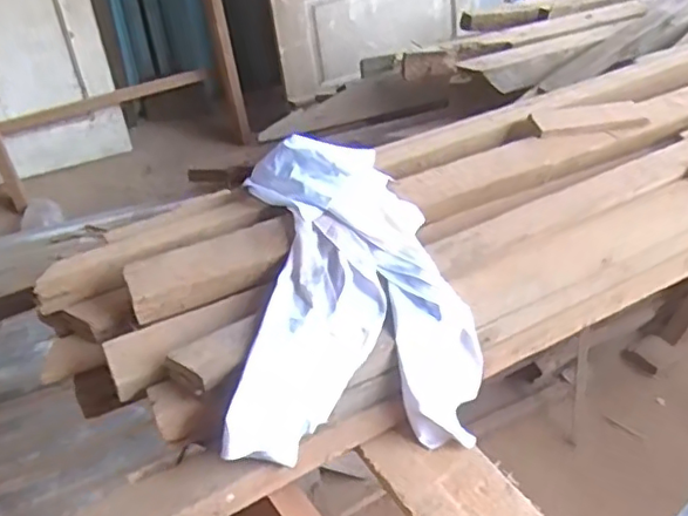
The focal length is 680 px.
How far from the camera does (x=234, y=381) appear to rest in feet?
2.177

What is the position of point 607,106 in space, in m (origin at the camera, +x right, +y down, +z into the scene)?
(0.387, -0.222, 0.993)

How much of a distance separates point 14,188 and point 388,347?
2.406 m

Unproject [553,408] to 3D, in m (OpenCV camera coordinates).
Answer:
(0.547, 0.393, 1.766)

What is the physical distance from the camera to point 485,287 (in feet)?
2.529

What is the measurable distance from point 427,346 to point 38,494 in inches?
45.80

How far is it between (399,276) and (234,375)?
0.699 feet

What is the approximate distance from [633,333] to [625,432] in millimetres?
381

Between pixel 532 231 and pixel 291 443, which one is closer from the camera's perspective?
pixel 291 443

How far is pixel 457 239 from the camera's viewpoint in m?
0.814

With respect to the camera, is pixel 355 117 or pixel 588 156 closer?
pixel 588 156

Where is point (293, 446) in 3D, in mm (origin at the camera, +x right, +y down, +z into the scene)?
(-51, 189, 682)

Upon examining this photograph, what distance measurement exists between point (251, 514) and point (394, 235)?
15.42 inches

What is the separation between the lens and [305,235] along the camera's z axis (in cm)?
79.6

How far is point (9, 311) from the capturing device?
93.1 cm

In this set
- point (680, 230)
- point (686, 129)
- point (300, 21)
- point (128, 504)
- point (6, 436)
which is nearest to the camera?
point (128, 504)

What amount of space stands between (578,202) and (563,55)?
0.999m

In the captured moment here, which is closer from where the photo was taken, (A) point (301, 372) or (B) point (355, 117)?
(A) point (301, 372)

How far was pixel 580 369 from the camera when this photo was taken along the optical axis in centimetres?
174.2

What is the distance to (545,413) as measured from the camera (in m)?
1.765

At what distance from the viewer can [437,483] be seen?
70.4 cm

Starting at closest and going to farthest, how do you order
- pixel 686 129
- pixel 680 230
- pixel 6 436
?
pixel 680 230 → pixel 686 129 → pixel 6 436

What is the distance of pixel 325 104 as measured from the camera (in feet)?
6.308
